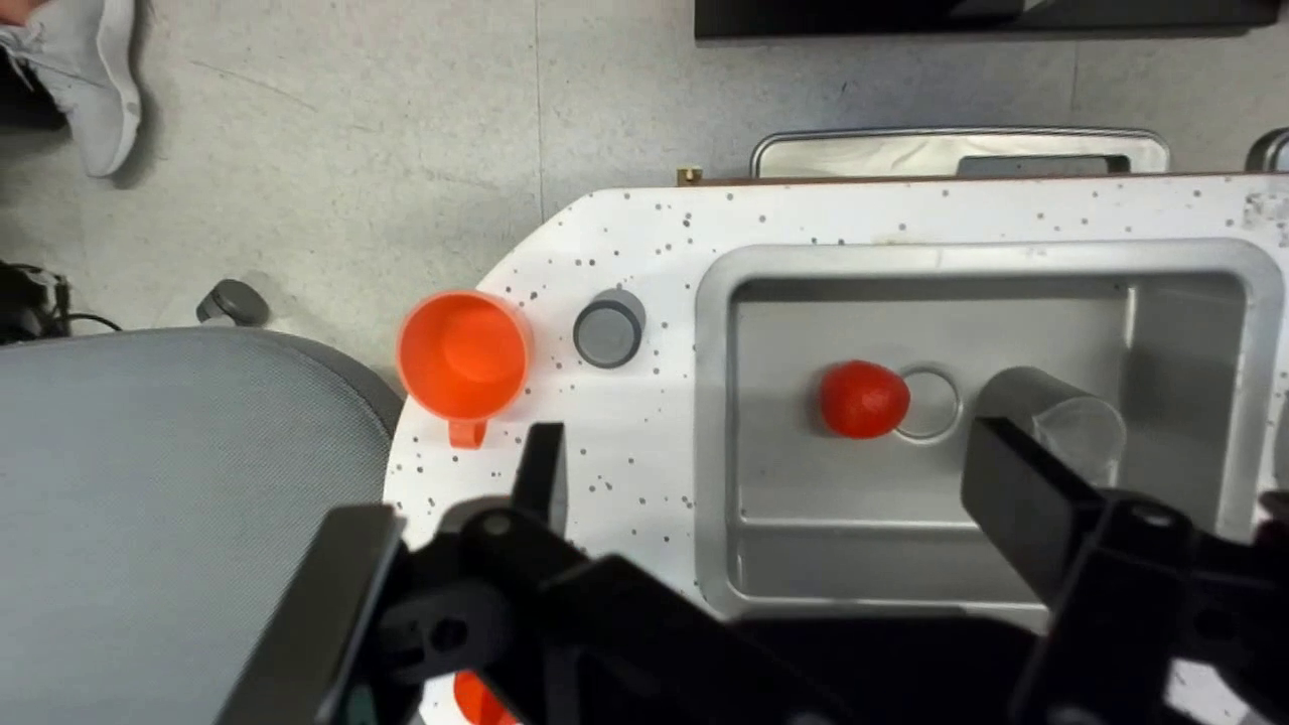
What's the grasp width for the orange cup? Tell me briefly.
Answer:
The physical width of the orange cup comes out to 5.9 centimetres.
